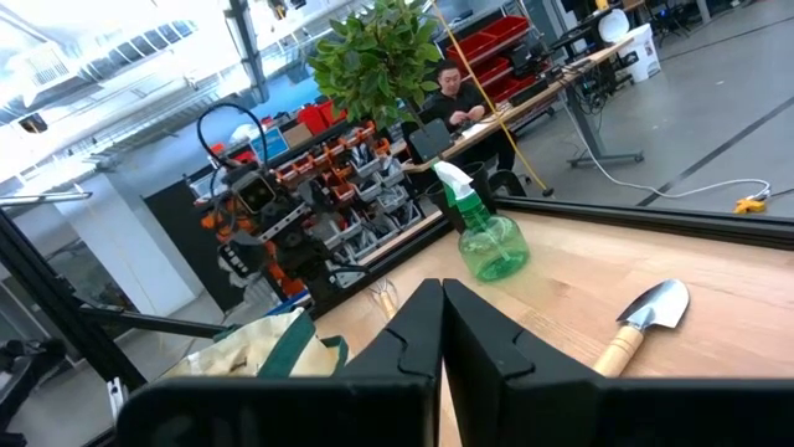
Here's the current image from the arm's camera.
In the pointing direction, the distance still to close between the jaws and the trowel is 188 millimeters.
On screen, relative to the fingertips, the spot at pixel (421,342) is lower.
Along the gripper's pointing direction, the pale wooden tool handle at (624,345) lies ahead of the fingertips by 160 millimeters.
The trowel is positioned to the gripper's right.
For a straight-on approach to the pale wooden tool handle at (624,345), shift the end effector 162 millimeters to the right and 136 millimeters down.
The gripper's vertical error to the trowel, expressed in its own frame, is 122 millimeters down.
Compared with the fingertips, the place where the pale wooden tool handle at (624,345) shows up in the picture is lower.
